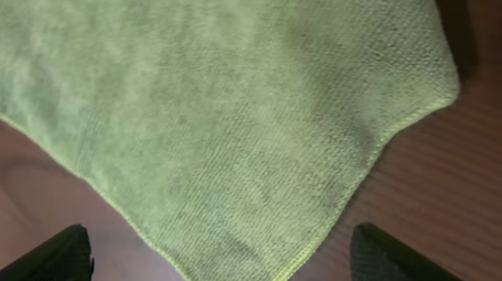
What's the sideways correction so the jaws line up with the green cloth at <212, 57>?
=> 0.002 meters to the left
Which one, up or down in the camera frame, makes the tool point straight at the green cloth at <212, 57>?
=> up
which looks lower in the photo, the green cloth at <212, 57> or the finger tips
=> the finger tips
